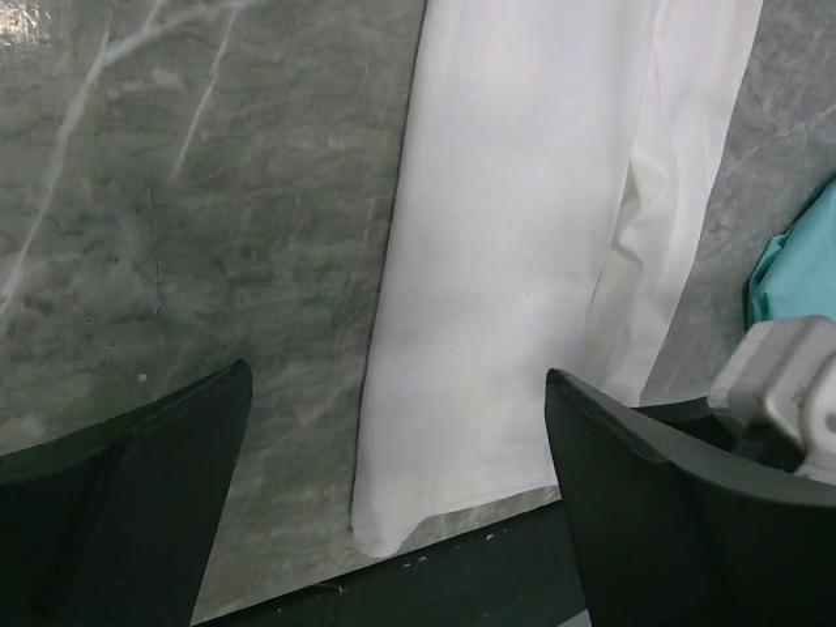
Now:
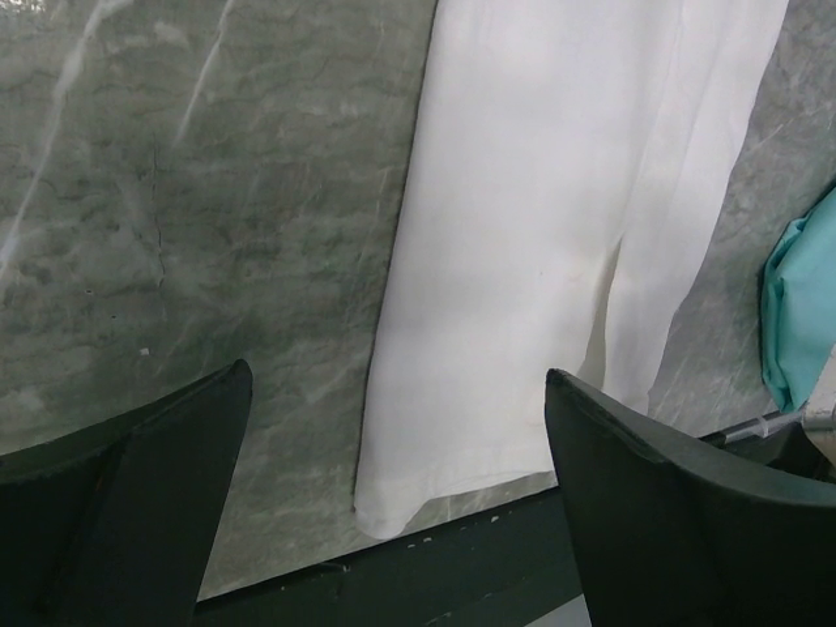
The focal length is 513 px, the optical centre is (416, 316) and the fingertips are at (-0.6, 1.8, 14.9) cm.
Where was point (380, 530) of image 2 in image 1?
[376, 549]
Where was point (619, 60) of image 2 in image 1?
[596, 91]
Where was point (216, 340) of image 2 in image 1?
[211, 365]
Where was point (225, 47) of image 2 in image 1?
[218, 90]
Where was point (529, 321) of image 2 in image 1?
[519, 339]
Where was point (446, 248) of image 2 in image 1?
[434, 271]
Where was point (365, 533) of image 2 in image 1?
[361, 552]
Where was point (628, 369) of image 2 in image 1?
[617, 384]
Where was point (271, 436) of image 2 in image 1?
[265, 458]
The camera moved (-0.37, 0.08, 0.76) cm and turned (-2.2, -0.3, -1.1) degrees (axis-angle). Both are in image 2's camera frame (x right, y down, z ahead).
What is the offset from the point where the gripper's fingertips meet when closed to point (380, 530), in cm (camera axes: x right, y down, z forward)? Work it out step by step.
Same point in image 1: (376, 549)
Lens distortion: small
Corrected for the turn = (376, 549) rotated by (2.2, 0.3, 1.1) degrees = (375, 525)
Shift in x = 375 - 380 = -5 px, too small to triangulate
Depth by eye ≈ 26.1 cm
Right of the camera = (x - centre x) × depth / focal length = (380 - 416) × 26.1 / 513 = -1.8 cm
Down from the camera = (y - centre y) × depth / focal length = (530 - 316) × 26.1 / 513 = 10.9 cm
From the fingertips = (right, down, depth) - fingertips = (-1.8, 10.9, 26.1) - (-0.6, 1.8, 14.9) = (-1.2, 9.1, 11.2) cm
Between the fingers? no
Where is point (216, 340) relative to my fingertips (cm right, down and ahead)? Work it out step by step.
Same point in image 1: (211, 365)
Lens distortion: small
Corrected for the turn = (211, 365) rotated by (2.2, 0.3, 1.1) degrees = (214, 341)
Shift in x = 214 - 216 = -2 px, too small to triangulate
Depth by eye ≈ 18.4 cm
Right of the camera = (x - centre x) × depth / focal length = (216 - 416) × 18.4 / 513 = -7.2 cm
Down from the camera = (y - centre y) × depth / focal length = (340 - 316) × 18.4 / 513 = 0.9 cm
From the fingertips = (right, down, depth) - fingertips = (-7.2, 0.9, 18.4) - (-0.6, 1.8, 14.9) = (-6.6, -0.9, 3.5) cm
Between the fingers? no
